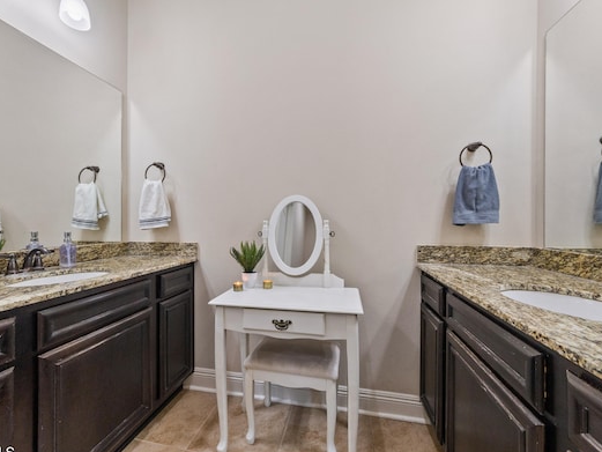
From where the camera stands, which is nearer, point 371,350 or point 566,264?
point 566,264

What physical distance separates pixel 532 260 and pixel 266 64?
6.61 feet

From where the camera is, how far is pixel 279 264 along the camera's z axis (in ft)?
5.79

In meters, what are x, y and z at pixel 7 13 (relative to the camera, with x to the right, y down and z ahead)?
(-1.50, -1.09, 1.35)

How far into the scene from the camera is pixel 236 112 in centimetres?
193

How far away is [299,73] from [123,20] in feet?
4.66

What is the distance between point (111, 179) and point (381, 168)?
185cm

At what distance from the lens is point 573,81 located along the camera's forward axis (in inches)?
59.0

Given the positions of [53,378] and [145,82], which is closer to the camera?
[53,378]

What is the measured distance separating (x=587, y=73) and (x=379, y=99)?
933 millimetres

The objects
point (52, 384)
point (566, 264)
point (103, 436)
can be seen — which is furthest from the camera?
point (566, 264)

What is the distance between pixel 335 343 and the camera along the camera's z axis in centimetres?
174

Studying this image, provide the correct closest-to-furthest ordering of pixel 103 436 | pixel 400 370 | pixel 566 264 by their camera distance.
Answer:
pixel 103 436 → pixel 566 264 → pixel 400 370

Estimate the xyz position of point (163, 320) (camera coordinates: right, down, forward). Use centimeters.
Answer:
(-81, 56, 160)

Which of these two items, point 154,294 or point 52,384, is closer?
point 52,384

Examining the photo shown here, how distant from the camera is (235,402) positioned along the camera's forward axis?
1.79 m

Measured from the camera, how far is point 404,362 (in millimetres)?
1779

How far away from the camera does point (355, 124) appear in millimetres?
1816

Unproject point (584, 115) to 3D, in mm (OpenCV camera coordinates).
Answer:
(1321, -521, 1435)

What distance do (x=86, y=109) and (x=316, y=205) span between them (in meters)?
1.63

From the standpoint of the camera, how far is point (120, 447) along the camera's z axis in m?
1.34

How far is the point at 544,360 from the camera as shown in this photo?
712mm

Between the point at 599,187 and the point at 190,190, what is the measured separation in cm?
221
